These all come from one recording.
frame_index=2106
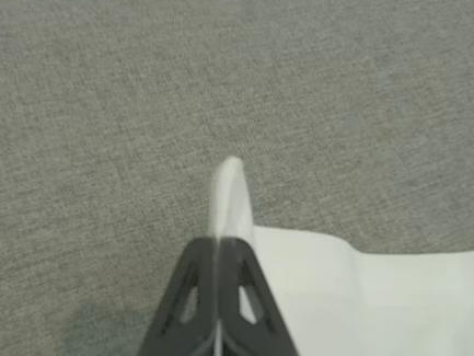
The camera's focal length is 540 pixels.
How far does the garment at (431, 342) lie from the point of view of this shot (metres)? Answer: 0.154 meters.
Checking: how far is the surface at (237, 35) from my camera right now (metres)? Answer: 0.195 meters.
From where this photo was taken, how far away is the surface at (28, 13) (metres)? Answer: 0.182 meters.
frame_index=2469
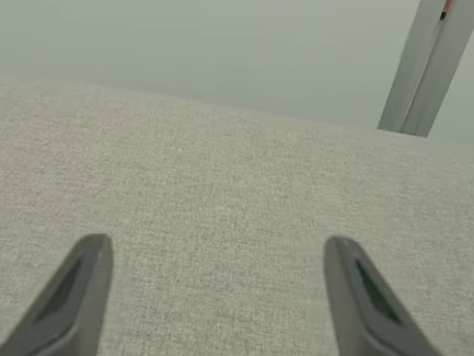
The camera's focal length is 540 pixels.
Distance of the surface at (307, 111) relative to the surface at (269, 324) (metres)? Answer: 0.574 meters.
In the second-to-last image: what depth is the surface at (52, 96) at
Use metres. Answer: 0.166 meters.
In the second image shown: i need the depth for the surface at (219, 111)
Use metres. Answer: 0.453 meters.
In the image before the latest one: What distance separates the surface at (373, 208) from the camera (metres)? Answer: 0.172 meters.
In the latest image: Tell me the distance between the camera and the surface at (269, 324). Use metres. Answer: 0.240 meters.
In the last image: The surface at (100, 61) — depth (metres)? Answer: 0.766 meters.
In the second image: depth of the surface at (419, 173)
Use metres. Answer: 0.396 meters.
